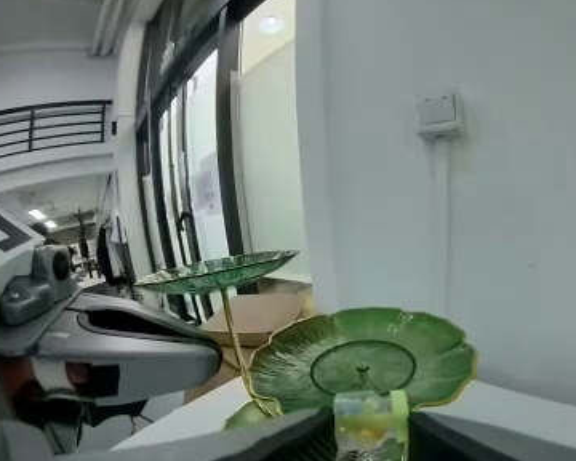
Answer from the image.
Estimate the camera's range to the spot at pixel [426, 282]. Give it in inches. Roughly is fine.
Around 18 inches.
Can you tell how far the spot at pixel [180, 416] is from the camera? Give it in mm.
Estimated at 366 millimetres.
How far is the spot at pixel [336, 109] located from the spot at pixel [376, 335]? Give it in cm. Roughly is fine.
Estimated: 55 centimetres.
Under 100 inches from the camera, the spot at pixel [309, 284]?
yes
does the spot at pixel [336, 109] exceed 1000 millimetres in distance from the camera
no
